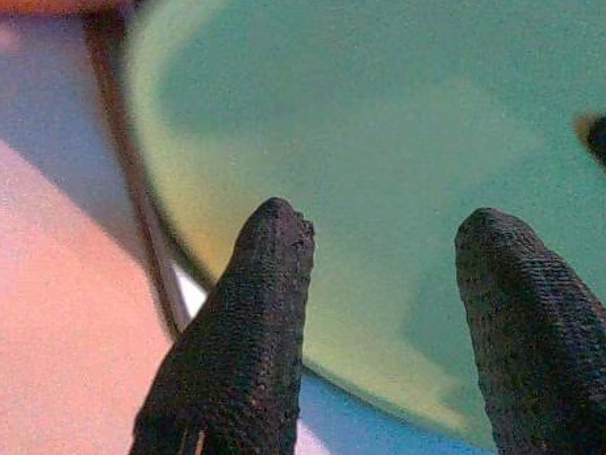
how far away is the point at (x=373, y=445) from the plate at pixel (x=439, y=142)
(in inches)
4.3 inches.

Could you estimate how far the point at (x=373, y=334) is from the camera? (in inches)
6.3 inches.

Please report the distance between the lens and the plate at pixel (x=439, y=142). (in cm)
19.9 centimetres.

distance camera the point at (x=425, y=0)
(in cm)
20.7 centimetres.

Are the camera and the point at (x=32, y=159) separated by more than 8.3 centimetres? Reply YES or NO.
YES.

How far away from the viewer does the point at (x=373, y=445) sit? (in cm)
15.7 centimetres.

